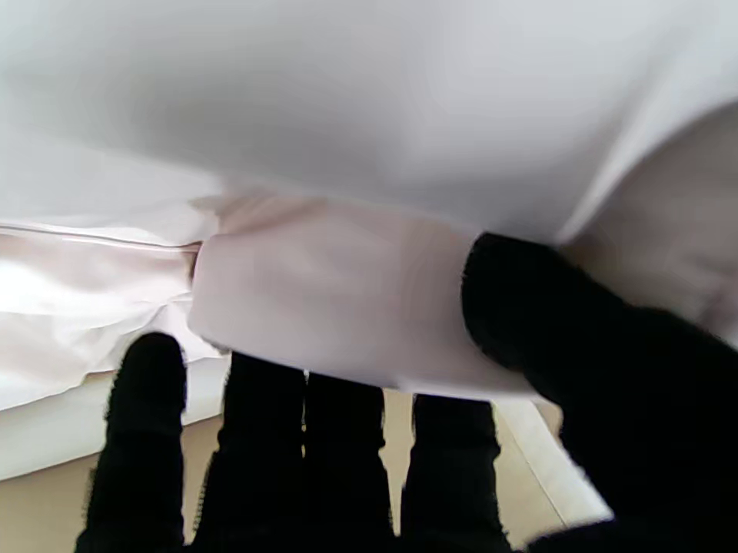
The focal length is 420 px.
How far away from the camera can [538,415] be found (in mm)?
391

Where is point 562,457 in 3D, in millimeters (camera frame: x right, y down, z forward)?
(176, 165, 385)

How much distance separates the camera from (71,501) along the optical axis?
0.949ft

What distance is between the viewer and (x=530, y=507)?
36.8 centimetres

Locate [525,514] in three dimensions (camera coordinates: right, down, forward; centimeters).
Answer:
(13.5, 20.6, 36.5)

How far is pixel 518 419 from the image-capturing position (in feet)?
1.262

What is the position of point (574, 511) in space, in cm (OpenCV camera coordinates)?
(18.3, 20.9, 37.6)

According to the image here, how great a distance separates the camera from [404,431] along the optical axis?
36.3 centimetres

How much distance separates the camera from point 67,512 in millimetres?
287

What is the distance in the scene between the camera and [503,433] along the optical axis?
0.377 m

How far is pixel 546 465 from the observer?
0.381 meters

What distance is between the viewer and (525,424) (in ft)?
1.264
